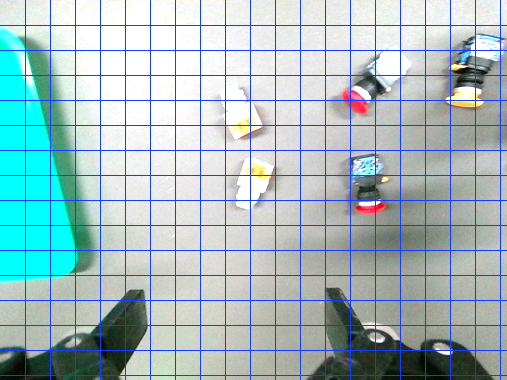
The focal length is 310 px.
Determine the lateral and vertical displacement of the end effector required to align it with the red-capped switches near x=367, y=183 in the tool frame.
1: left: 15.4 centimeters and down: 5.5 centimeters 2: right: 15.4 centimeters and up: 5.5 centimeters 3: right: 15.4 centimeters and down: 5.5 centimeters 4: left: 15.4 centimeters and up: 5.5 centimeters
2
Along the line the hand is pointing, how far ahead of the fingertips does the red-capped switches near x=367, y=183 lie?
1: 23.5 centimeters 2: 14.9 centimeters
1
